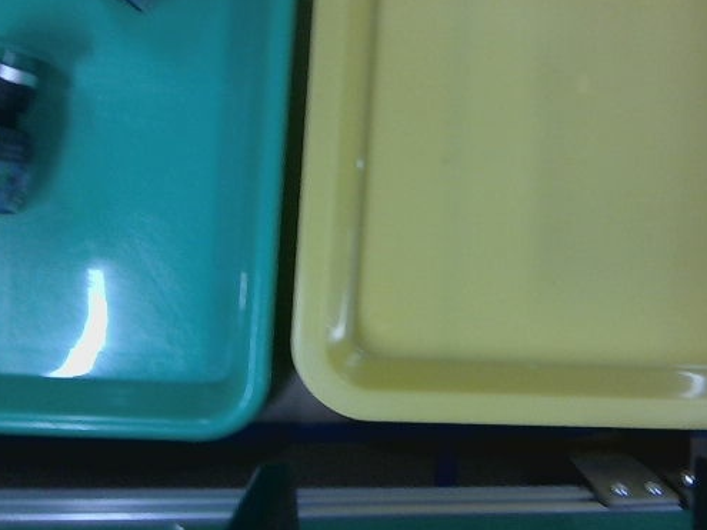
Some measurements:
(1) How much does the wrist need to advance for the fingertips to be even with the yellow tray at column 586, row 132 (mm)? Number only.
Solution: 184
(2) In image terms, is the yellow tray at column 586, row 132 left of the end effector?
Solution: nope
